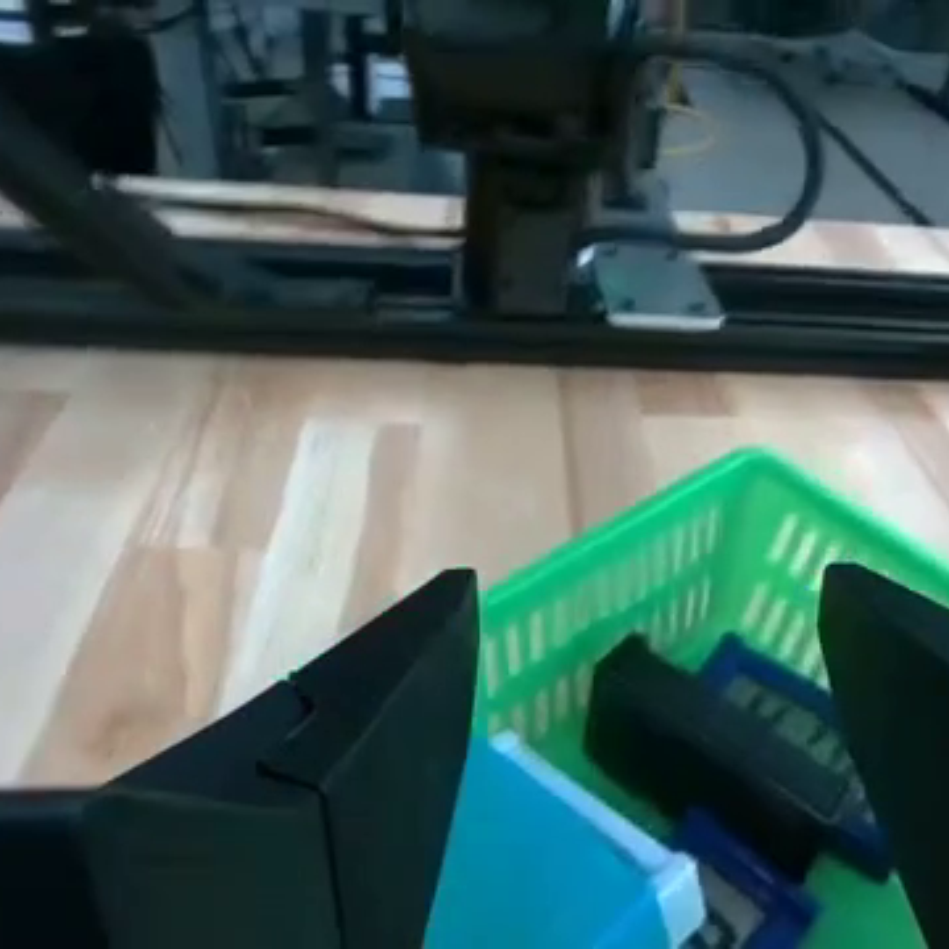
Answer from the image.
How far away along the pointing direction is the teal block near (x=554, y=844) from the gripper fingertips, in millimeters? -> Depth-wise, along the approach, the teal block near (x=554, y=844) lies in front of the fingers by 31 millimeters.
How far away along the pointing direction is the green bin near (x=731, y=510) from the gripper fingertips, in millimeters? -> Depth-wise, along the approach, the green bin near (x=731, y=510) lies in front of the fingers by 124 millimeters.
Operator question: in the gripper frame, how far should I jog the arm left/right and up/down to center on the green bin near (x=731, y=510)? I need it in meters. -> To line the gripper up with the green bin near (x=731, y=510) in its own frame, it should move 0.027 meters to the right and 0.038 meters down.
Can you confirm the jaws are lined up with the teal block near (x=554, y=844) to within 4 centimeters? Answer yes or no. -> No.
